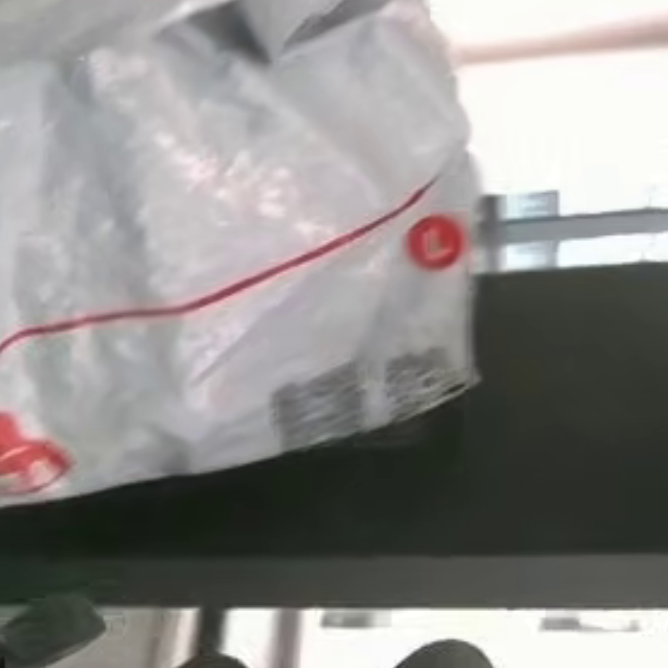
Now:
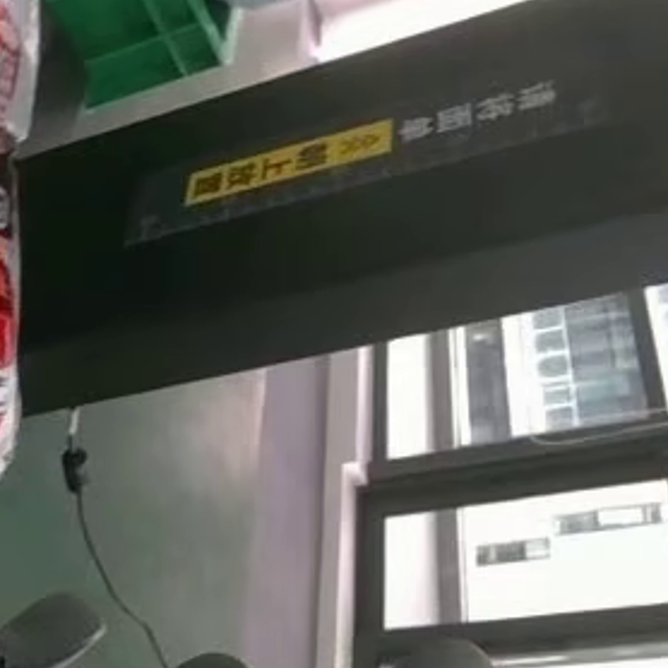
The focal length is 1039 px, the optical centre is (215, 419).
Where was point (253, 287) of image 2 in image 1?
[77, 549]
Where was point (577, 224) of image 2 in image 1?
[386, 557]
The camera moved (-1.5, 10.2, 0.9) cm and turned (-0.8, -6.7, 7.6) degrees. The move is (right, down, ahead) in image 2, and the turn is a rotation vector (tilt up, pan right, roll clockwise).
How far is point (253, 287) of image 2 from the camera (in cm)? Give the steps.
In image 1: (77, 549)
Lens distortion: small
Corrected for the turn = (77, 549) rotated by (0.8, 6.7, -7.6) degrees = (216, 542)
Parallax in y = 542 - 287 = 255 px
Pixels from centre = 542 - 419 = 123 px
Depth = (focal length * move down - pixels from centre * move ahead) / parallax = (1039 * 10.2 - 123 * 0.9) / 255 = (10597.8 - 110.7) / 255 = 10487.1 / 255 = 41.1 cm
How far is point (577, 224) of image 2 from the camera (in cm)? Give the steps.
In image 1: (386, 557)
Lens distortion: small
Corrected for the turn = (386, 557) rotated by (0.8, 6.7, -7.6) degrees = (530, 513)
Parallax in y = 513 - 224 = 289 px
Pixels from centre = 513 - 419 = 94 px
Depth = (focal length * move down - pixels from centre * move ahead) / parallax = (1039 * 10.2 - 94 * 0.9) / 289 = (10597.8 - 84.6) / 289 = 10513.2 / 289 = 36.4 cm
